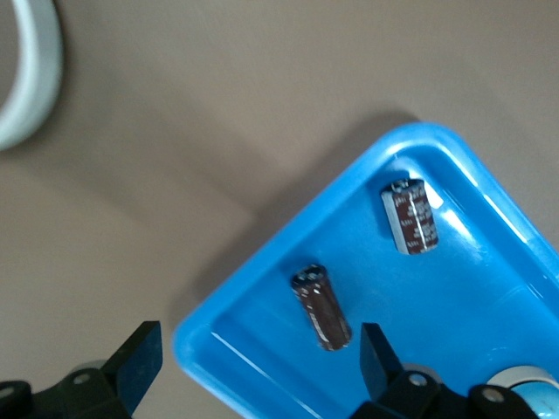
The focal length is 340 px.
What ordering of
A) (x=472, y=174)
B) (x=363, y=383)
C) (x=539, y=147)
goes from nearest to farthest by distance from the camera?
(x=472, y=174) < (x=539, y=147) < (x=363, y=383)

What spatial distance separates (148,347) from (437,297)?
0.742 feet

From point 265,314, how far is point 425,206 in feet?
0.50

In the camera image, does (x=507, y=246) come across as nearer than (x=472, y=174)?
No

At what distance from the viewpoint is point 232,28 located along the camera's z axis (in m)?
0.22

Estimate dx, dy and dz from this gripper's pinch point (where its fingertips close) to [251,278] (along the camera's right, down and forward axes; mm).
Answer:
(-12, -16, 75)

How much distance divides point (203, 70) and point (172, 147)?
5.8cm

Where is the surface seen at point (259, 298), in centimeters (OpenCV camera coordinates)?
(-1.8, 7.0, 27.8)

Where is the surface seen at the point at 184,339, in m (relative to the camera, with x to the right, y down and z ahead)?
(-0.074, 0.096, 0.257)

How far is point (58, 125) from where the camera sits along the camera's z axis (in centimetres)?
24.0

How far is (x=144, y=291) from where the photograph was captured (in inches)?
11.13

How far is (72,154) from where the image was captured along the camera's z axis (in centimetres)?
24.7

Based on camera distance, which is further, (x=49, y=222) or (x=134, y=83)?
(x=49, y=222)

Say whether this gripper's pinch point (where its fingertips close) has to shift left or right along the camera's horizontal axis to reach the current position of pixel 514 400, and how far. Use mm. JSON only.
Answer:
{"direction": "right", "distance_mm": 75}

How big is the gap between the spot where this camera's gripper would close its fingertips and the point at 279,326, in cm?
12.7

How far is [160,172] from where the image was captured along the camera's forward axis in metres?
0.25

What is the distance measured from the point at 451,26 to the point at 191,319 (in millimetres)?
268

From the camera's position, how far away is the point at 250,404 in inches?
11.00

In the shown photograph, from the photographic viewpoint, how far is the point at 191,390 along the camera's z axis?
0.32 meters

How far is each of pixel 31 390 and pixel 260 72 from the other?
202 mm

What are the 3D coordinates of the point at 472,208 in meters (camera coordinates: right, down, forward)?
(0.134, -0.004, 0.237)

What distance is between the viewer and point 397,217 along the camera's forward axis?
8.89 inches

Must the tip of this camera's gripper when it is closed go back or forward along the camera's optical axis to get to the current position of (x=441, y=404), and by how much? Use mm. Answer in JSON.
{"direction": "back", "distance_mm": 66}

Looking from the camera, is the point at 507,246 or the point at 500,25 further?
the point at 507,246

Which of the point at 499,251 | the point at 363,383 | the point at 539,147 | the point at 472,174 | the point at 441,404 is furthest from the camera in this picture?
the point at 363,383

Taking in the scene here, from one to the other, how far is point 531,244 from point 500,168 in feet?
0.18

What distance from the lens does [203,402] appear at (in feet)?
1.05
